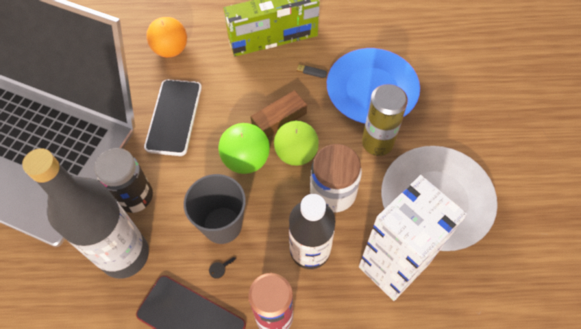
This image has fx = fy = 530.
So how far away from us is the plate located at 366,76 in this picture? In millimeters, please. 945 millimetres
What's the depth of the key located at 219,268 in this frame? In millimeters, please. 787 millimetres
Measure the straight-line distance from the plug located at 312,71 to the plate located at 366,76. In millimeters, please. 97 millimetres
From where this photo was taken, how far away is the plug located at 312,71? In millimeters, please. 944 millimetres
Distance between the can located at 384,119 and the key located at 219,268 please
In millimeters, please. 326 millimetres
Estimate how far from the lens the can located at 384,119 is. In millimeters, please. 773 millimetres
